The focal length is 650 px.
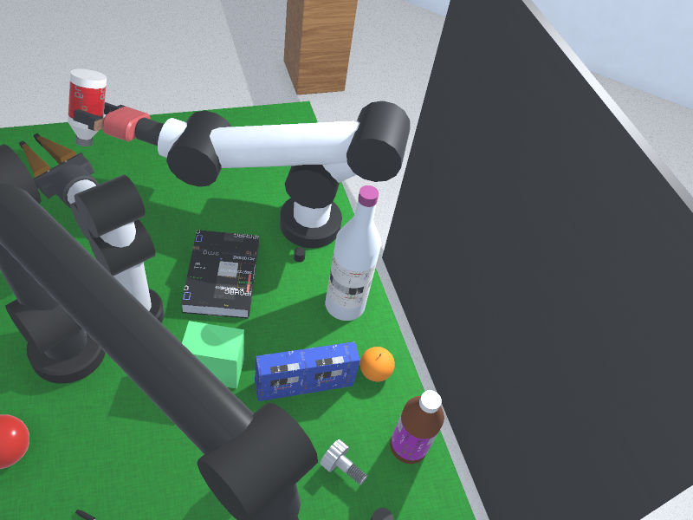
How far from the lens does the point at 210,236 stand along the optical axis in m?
1.259

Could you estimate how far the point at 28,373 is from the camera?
1.068 m

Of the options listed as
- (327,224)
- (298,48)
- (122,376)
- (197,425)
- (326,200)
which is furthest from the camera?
(298,48)

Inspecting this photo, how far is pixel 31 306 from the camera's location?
3.125ft

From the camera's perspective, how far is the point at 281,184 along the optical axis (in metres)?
1.408

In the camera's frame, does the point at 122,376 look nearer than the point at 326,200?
Yes

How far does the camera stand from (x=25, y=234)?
807 mm

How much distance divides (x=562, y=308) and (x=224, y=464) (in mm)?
804

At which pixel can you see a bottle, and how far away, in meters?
[417, 427], 0.962 meters

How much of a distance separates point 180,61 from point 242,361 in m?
2.009

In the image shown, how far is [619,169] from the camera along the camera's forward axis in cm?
104.7

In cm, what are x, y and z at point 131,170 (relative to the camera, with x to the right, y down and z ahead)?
(-45.5, -18.9, 137.9)

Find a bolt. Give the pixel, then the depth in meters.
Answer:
(342, 462), 1.007 meters

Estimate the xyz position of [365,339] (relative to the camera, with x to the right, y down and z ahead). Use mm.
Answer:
(34, 144, 1190)

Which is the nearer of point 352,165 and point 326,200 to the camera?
point 352,165

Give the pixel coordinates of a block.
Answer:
(217, 349)

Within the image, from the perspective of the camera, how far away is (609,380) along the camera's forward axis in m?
1.153

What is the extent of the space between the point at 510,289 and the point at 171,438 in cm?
78.6

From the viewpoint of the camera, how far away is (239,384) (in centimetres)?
110.4

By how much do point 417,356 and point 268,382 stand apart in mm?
1027
